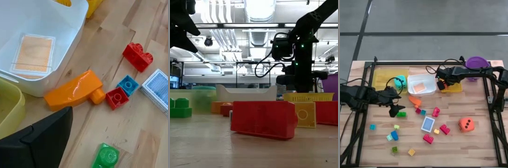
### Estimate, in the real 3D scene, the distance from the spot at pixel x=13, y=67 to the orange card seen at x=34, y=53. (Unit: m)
~0.044 m

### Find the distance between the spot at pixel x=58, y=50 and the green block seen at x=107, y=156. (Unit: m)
~0.219 m

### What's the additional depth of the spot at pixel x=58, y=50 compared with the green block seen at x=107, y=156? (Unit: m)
~0.106 m

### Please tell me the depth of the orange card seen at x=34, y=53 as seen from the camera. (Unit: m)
~0.295 m

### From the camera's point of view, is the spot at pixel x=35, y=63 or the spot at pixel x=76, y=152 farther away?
The spot at pixel x=35, y=63

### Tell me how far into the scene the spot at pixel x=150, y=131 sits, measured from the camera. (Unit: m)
~0.269 m

